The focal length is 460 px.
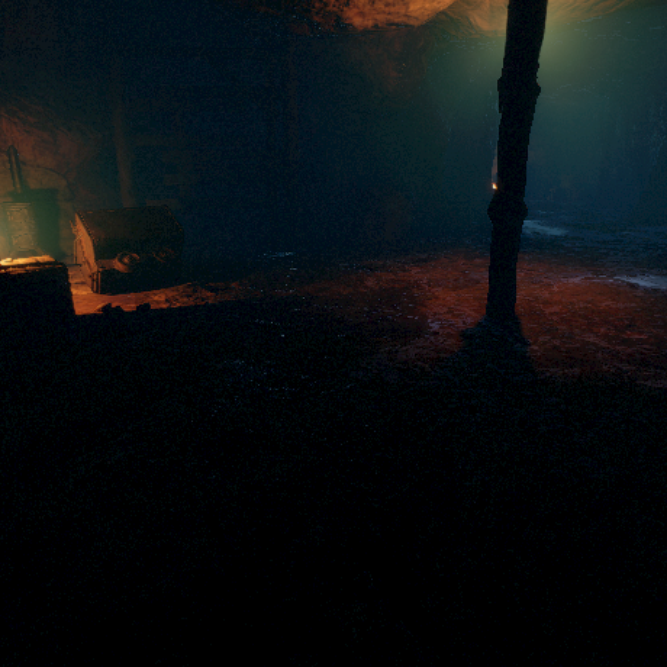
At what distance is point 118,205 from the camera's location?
411 inches

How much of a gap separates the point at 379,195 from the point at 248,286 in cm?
507

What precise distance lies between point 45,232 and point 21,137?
1.89 meters

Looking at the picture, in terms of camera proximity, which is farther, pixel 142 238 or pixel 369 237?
pixel 369 237

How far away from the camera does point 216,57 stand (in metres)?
8.93

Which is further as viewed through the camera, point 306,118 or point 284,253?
point 306,118

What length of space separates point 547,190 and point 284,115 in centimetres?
1774

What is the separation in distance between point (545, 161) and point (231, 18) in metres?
18.7

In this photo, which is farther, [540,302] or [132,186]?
[132,186]

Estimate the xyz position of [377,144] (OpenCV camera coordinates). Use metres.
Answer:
(1.19, -5.15, 12.05)

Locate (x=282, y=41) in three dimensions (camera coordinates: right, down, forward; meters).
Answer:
(-1.07, -6.07, 9.02)

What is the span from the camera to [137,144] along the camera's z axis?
9.41 metres

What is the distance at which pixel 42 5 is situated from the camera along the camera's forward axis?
25.3 feet

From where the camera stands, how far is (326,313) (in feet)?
20.3

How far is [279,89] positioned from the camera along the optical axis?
951 centimetres

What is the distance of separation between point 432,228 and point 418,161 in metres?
2.08

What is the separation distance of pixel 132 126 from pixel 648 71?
14.4m

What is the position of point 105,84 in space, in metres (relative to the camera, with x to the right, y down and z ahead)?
(-4.89, -5.36, 9.43)

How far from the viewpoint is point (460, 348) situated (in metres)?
5.15

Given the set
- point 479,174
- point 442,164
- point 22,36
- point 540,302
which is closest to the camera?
point 540,302

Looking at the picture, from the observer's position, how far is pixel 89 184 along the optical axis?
10010mm

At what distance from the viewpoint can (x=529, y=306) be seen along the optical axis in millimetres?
6442

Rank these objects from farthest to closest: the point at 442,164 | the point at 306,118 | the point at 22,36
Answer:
the point at 442,164, the point at 306,118, the point at 22,36
